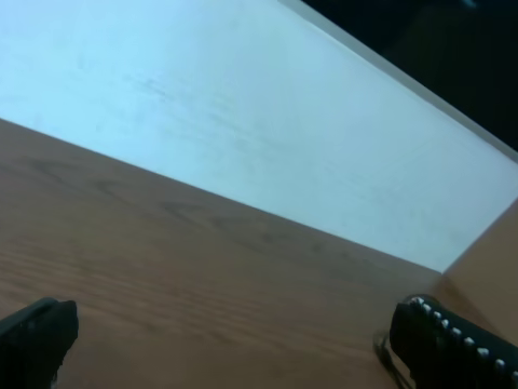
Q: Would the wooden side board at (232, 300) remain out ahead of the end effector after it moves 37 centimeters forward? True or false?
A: false
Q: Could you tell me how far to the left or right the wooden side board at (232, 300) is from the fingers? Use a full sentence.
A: The arm's lateral step to align the jaws with the wooden side board at (232, 300) is 0.5 centimeters left.
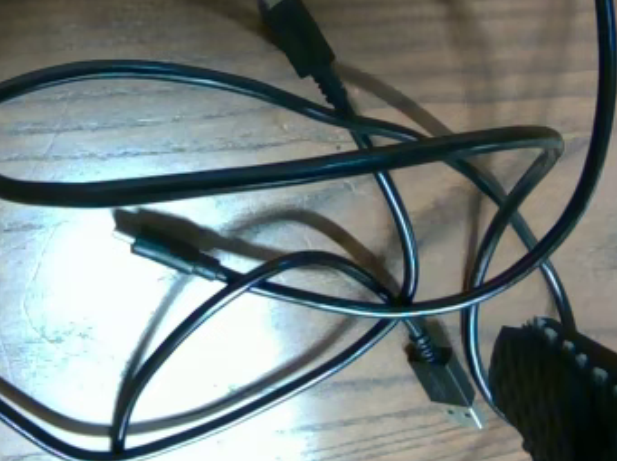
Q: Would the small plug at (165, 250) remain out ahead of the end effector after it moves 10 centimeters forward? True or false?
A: false
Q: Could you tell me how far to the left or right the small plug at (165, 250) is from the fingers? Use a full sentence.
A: The arm's lateral step to align the jaws with the small plug at (165, 250) is 1.8 centimeters left.
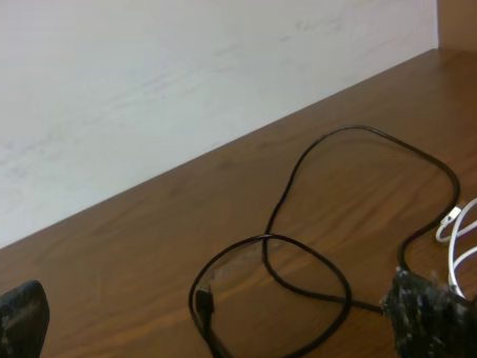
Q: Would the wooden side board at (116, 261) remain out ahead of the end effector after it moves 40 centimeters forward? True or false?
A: false
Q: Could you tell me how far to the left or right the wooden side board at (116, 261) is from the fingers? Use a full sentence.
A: The arm's lateral step to align the jaws with the wooden side board at (116, 261) is 12.2 centimeters left.
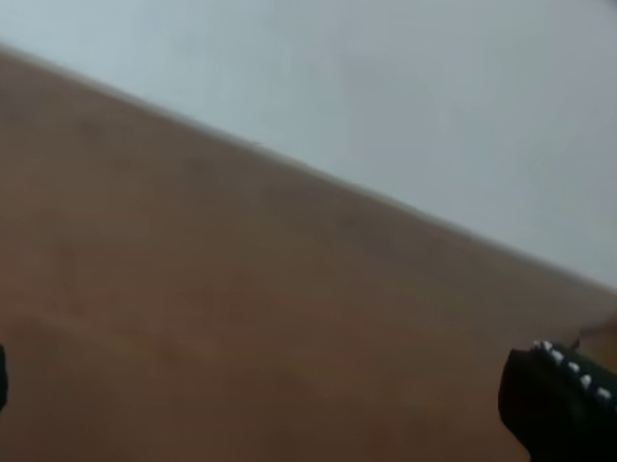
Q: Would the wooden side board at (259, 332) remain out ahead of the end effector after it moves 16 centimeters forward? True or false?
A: true
